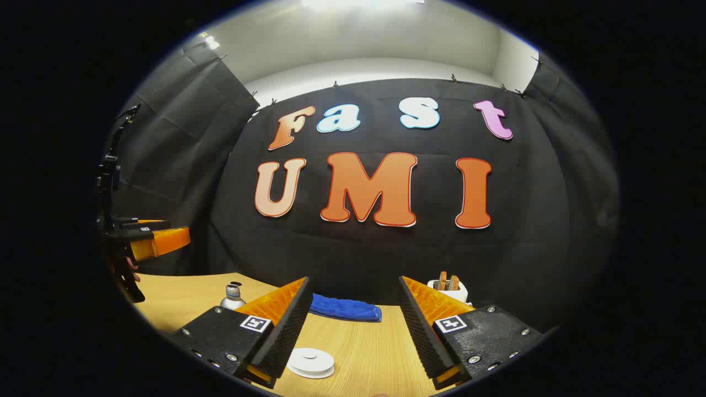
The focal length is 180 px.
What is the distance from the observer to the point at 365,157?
2.350ft

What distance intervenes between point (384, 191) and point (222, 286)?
2.724 feet

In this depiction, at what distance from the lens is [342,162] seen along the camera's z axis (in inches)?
29.04

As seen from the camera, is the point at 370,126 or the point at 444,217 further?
the point at 370,126

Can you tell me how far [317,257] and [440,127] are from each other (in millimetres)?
837

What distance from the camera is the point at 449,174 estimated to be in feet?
1.948

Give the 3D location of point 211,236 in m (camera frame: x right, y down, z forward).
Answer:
(-0.926, 0.243, 0.836)

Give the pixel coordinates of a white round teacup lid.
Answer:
[311, 360]

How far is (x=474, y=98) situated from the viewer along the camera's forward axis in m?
0.634

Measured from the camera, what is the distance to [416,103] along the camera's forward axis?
0.728 meters

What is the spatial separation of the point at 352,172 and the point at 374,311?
2.001 ft

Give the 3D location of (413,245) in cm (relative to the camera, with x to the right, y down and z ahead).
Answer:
(21.2, 17.6, 60.0)

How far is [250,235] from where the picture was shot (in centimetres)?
78.5

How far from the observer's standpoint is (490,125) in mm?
572

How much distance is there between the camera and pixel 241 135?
1.013m

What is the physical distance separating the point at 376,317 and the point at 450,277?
319 millimetres

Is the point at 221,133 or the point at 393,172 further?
the point at 221,133

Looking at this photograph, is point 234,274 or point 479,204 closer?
point 479,204

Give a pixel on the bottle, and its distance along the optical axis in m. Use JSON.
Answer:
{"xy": [232, 296], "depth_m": 0.212}
